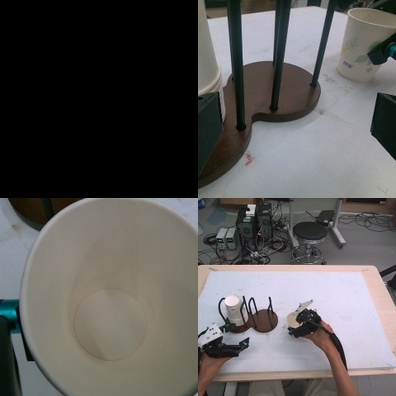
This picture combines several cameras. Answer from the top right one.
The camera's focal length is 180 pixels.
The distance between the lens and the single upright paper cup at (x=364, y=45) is 22.8cm.
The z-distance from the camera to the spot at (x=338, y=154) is 15.6cm.
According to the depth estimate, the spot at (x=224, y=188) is 11.6cm from the camera.
